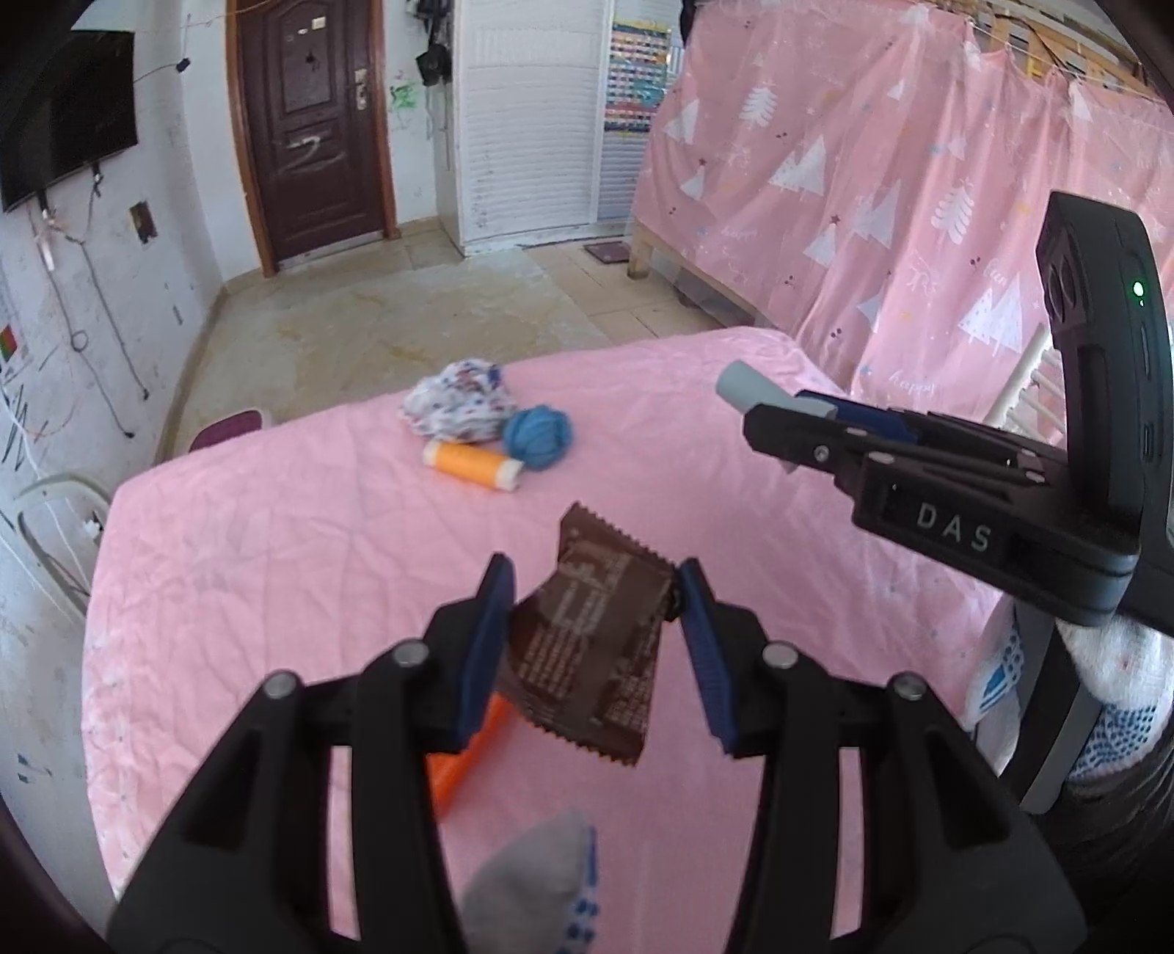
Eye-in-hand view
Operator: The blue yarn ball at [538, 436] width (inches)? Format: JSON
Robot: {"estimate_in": 1.4}
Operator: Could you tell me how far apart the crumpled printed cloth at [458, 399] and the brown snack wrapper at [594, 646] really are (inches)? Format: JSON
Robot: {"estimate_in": 7.0}
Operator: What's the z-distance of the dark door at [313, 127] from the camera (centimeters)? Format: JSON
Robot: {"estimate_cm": 160.2}
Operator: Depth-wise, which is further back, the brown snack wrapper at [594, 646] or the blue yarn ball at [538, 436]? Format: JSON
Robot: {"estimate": "blue yarn ball"}
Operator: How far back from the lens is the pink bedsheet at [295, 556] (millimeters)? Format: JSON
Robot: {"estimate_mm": 195}
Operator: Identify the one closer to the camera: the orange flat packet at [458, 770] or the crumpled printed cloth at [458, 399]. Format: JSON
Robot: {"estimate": "orange flat packet"}
